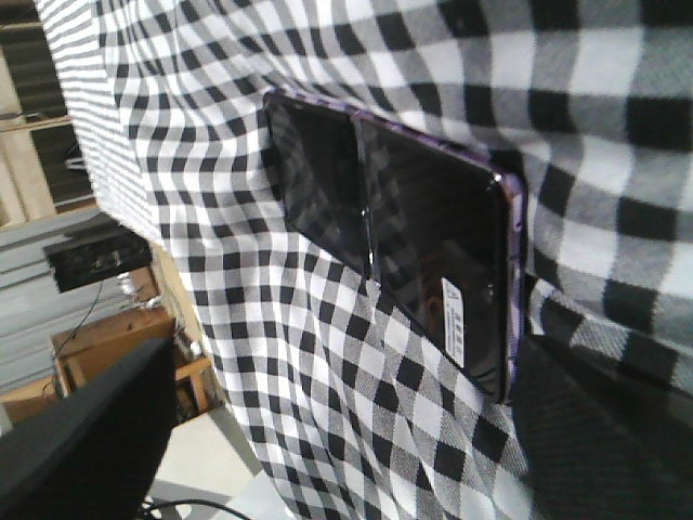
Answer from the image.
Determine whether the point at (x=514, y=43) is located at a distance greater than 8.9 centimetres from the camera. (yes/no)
yes
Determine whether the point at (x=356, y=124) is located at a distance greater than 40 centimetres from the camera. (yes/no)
no
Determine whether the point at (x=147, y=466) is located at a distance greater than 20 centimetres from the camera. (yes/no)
no
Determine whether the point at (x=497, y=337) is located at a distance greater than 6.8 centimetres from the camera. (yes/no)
yes
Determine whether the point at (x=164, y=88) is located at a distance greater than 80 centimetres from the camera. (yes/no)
no
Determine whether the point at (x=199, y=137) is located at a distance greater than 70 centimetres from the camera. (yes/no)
no
